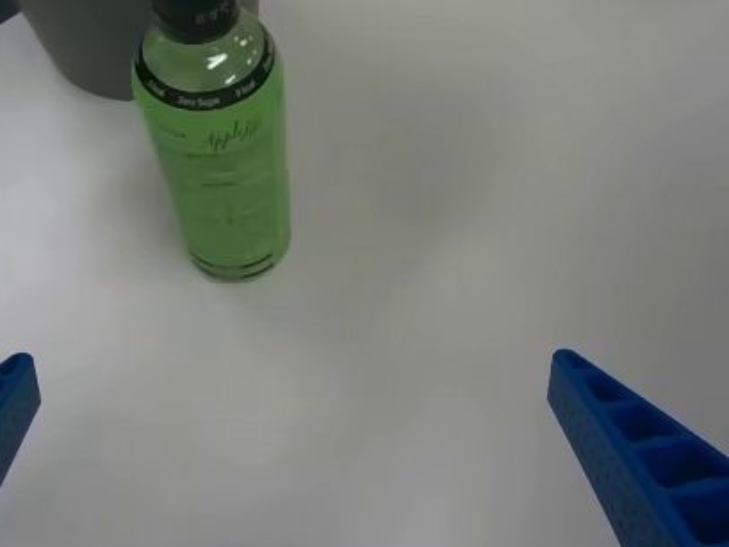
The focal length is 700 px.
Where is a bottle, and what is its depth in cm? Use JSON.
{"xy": [211, 91], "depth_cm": 26.5}
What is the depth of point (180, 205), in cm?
33.7
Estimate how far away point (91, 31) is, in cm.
41.6
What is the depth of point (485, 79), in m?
0.481
